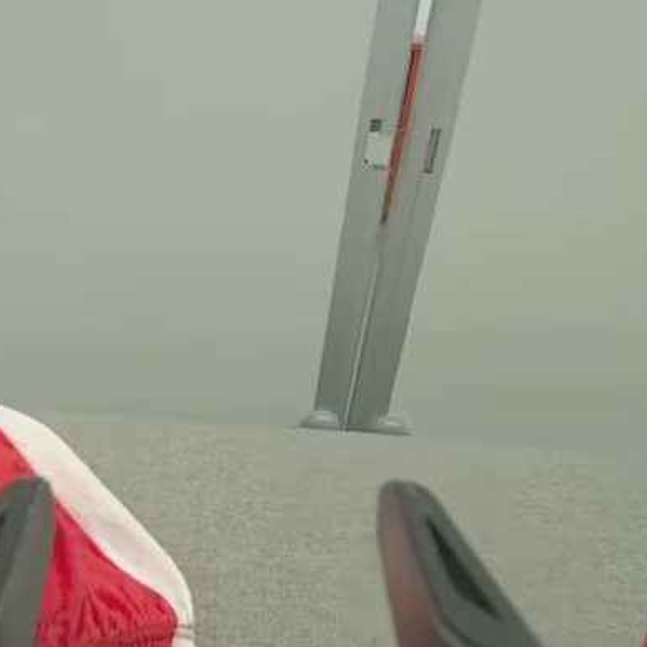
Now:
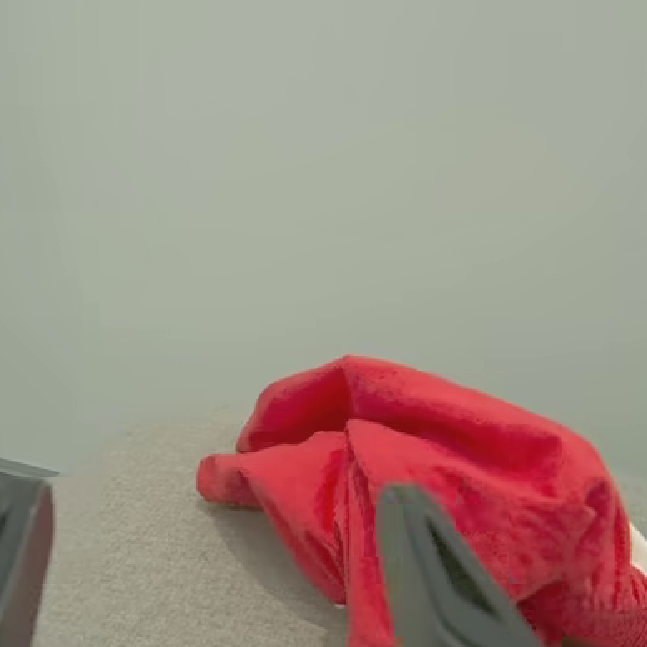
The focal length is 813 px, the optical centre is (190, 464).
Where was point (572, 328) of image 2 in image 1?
[169, 268]
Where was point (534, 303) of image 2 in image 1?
[127, 245]
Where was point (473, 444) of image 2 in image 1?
out of view
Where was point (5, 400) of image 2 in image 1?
out of view
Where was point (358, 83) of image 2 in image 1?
out of view
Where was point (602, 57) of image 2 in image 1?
out of view
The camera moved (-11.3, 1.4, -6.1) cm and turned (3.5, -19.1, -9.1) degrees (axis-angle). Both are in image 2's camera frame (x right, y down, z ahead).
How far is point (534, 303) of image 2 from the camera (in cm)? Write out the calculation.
In image 1: (127, 245)
Lens distortion: small
With the camera's turn undone = (127, 245) rotated by (-3.5, 19.1, 9.1) degrees = (434, 305)
Shift in x = 434 − 534 = -100 px
Pixels from centre = 434 − 190 = 244 px
Depth = (focal length × move right − pixels from centre × move ahead) / shift = (813 × (-11.3) − 244 × (-6.1)) / (-100) = (-9186.9 − (-1488.4)) / (-100) = -7698.5 / (-100) = 77.0 cm
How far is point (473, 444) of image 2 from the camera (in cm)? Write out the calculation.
In image 1: out of view, so can't triangulate
Depth by eye ≈ 29.0 cm
